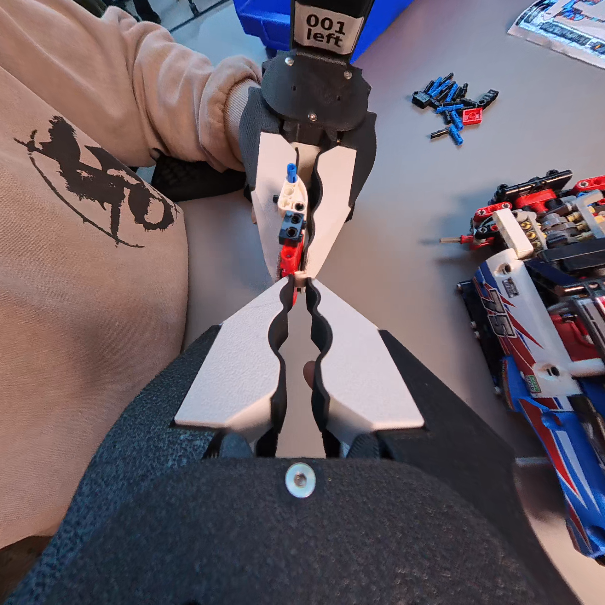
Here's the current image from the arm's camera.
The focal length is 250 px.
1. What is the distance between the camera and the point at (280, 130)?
6.9 in
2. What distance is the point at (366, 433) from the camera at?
2.5 in
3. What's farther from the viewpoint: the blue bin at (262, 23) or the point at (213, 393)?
the blue bin at (262, 23)
